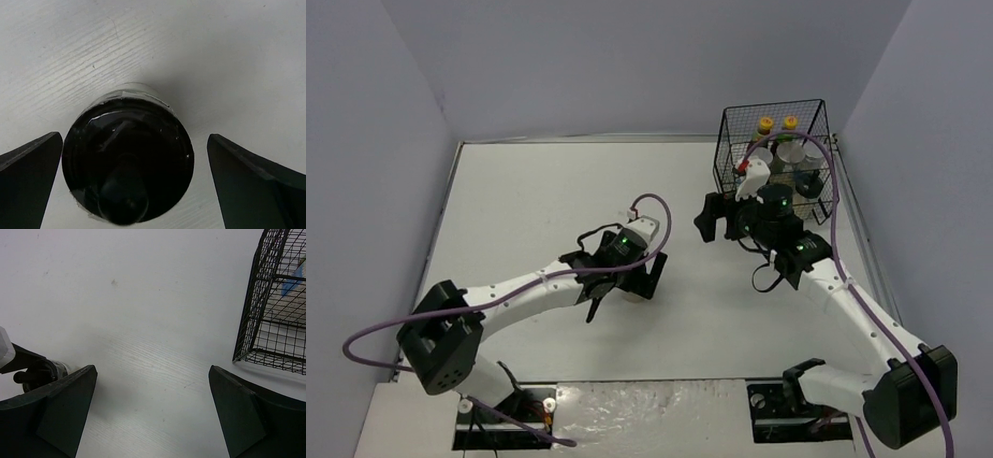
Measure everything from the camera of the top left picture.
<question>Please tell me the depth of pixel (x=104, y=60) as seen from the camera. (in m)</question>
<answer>0.206</answer>
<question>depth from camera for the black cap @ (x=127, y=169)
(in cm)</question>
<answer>9.3</answer>
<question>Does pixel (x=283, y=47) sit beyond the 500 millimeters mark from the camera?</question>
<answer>No</answer>
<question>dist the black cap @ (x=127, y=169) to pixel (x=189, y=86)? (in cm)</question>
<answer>13.6</answer>
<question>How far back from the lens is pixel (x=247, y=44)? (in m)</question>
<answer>0.212</answer>
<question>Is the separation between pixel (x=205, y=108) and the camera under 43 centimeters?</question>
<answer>Yes</answer>
